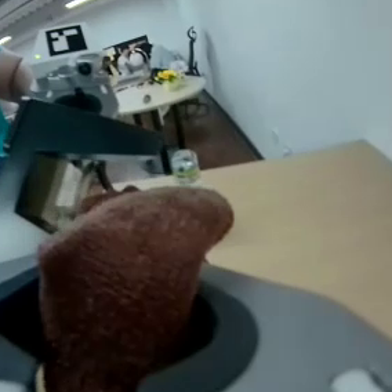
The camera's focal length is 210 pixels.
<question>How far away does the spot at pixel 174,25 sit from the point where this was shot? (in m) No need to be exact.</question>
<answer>approximately 3.9 metres</answer>
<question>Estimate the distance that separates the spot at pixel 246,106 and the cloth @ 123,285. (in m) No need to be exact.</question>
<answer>approximately 2.2 metres</answer>
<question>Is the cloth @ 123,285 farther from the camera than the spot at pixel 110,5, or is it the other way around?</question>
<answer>the spot at pixel 110,5</answer>
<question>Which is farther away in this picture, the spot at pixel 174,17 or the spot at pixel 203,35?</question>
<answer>the spot at pixel 174,17</answer>
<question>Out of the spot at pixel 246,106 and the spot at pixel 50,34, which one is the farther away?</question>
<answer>the spot at pixel 246,106</answer>
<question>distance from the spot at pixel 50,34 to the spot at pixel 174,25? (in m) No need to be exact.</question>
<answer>approximately 5.1 metres</answer>
